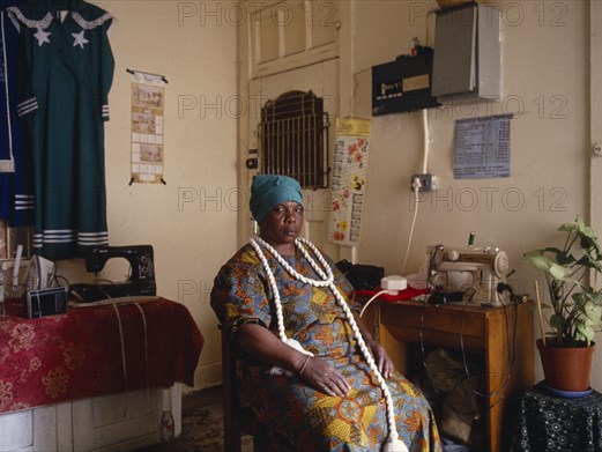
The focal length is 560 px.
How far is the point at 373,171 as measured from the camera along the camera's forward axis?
3131mm

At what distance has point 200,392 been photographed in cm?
363

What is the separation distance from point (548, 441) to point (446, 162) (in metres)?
1.34

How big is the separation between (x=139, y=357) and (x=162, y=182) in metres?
1.25

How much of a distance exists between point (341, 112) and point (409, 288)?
1147 millimetres

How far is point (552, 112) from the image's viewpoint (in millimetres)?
2484

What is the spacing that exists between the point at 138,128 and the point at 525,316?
237cm

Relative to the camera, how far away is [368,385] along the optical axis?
1.87 m

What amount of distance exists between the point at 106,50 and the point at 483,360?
8.19 ft

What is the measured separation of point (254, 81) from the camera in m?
3.82

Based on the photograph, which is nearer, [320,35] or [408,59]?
[408,59]

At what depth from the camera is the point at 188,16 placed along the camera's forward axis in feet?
11.9

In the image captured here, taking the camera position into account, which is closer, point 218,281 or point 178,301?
point 218,281

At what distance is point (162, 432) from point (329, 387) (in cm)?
129

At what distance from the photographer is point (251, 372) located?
1978mm

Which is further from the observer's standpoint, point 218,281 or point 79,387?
point 79,387

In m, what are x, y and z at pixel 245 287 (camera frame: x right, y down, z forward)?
(-0.19, 0.21, 1.95)

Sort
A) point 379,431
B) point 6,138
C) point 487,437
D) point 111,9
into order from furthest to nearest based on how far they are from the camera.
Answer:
point 111,9 → point 6,138 → point 487,437 → point 379,431

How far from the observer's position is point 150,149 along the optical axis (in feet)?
11.3

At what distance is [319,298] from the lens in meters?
2.05

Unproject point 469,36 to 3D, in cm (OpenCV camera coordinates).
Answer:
(75, -84, 252)

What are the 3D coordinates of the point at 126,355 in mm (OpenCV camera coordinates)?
(-805, 597, 2590)

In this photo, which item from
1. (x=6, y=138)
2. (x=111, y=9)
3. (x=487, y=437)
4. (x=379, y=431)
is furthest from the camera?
(x=111, y=9)
